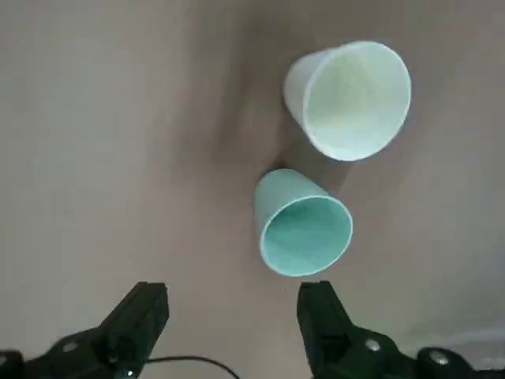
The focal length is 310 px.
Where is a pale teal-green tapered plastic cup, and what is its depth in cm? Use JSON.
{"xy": [304, 224], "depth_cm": 30.0}
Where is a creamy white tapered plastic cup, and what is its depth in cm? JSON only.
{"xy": [348, 91], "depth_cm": 27.0}
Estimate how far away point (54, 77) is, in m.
0.23
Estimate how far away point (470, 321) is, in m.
0.49
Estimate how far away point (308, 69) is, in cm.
21.1
